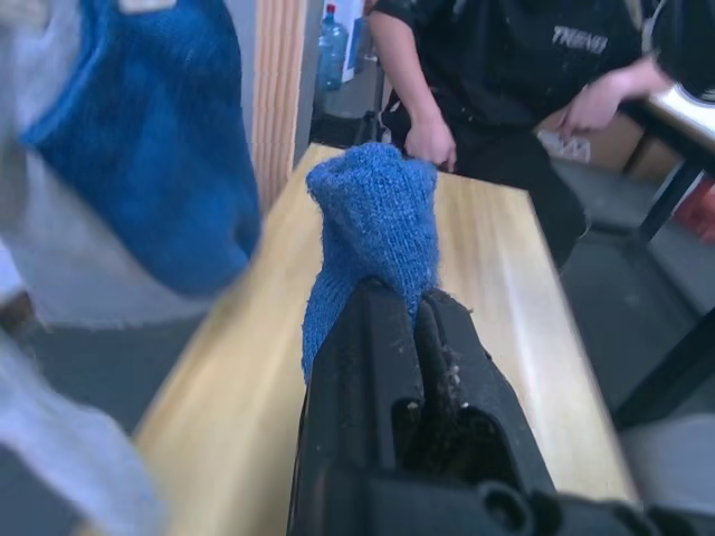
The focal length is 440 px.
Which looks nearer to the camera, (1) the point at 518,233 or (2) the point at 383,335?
(2) the point at 383,335

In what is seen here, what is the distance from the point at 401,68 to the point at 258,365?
661mm

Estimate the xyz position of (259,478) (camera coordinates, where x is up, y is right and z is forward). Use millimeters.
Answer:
(-125, -57, 259)

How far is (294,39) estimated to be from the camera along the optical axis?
0.64m

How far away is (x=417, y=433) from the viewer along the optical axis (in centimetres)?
6.5

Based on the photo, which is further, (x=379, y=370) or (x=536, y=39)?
(x=536, y=39)

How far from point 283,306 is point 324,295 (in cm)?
27.5

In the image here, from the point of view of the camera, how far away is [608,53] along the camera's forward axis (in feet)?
2.84

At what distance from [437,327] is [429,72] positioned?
973 mm

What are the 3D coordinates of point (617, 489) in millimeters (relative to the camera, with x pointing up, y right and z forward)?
(-135, 158, 263)

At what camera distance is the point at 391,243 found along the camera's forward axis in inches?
3.26

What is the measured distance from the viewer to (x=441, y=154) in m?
0.79

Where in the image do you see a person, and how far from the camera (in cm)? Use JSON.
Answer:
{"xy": [503, 78], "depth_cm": 89.3}

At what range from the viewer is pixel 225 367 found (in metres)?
0.32

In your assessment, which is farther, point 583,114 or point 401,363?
point 583,114

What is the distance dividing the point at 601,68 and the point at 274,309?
876 millimetres

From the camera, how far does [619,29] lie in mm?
849

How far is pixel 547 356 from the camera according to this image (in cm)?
34.5
